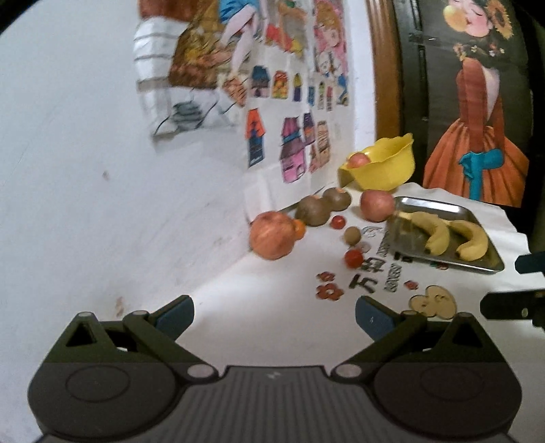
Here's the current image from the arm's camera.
how much farther the spot at (197, 230) is than the spot at (445, 411) (centimetres): 24
d(the spot at (370, 49), the spot at (157, 121)) (centimetres): 76
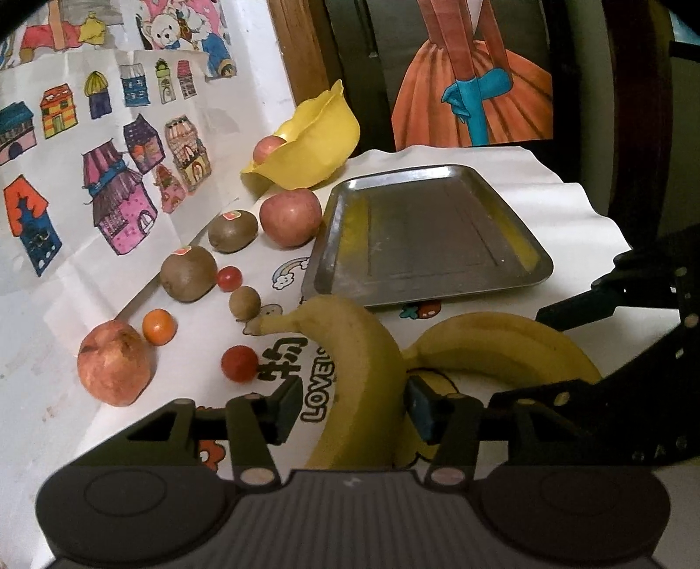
d(the spot at (114, 350), the spot at (367, 25)) (centimetres): 89
